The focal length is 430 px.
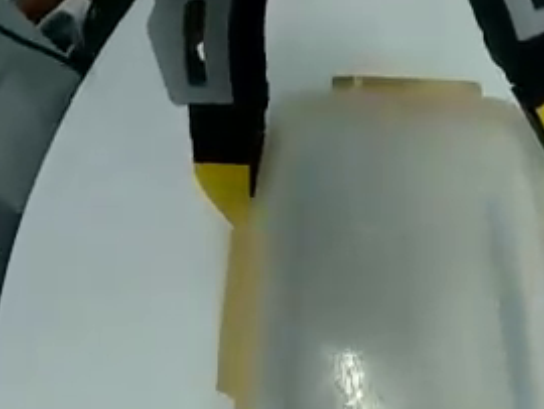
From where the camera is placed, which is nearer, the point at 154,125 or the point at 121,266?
the point at 121,266

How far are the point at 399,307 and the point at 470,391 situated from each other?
45mm

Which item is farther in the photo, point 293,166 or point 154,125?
point 154,125

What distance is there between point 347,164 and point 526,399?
13.0 centimetres

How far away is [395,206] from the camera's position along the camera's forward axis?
18.2 cm

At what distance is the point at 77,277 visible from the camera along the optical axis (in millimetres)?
233

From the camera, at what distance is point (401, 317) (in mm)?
159

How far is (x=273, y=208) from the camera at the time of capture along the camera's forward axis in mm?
189

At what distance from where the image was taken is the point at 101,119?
1.003ft

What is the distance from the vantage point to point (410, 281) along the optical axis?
0.543 feet

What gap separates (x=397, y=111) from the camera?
0.200 m

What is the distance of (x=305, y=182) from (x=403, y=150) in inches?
1.94

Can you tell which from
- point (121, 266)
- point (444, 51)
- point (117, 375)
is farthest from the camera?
point (444, 51)

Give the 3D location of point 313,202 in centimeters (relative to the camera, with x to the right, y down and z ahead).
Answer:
(1.8, -0.1, 18.9)

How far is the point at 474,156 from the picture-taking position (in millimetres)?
187

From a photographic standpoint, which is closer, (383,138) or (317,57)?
(383,138)

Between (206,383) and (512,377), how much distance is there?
13.6cm

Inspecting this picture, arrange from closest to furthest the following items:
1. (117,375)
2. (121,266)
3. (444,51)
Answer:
(117,375) < (121,266) < (444,51)

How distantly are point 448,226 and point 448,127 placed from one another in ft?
0.175

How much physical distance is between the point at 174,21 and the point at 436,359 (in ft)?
0.488

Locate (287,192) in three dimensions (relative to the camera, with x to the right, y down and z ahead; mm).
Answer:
(7, -5, 192)

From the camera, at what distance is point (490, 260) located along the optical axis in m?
0.162

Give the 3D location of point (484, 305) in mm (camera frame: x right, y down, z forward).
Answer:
(85, 41, 153)
